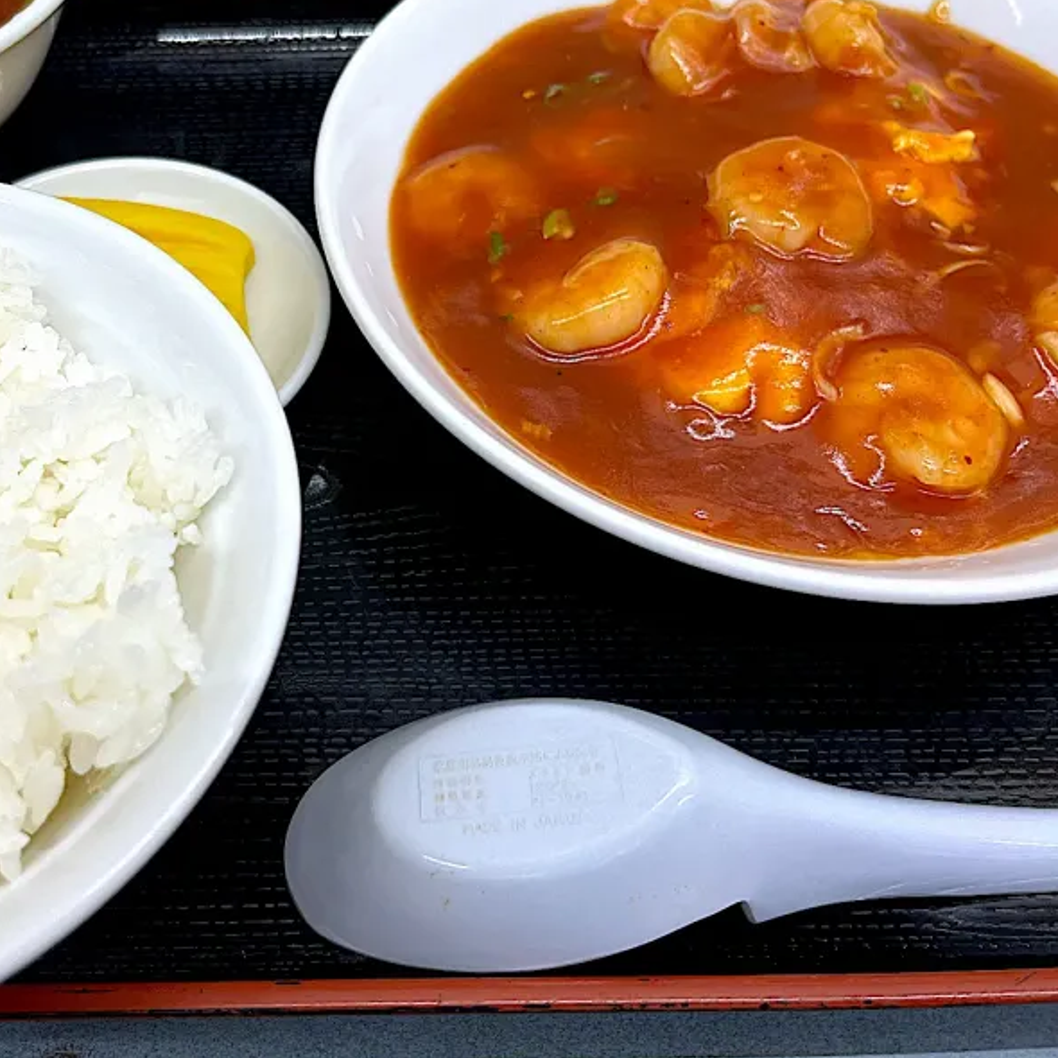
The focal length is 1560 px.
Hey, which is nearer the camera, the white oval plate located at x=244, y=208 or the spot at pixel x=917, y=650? the spot at pixel x=917, y=650
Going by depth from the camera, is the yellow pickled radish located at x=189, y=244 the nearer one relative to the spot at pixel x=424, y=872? no
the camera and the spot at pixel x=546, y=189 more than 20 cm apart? yes
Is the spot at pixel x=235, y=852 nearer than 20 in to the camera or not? yes
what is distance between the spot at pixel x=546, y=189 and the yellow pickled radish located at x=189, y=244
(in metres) 0.08 m
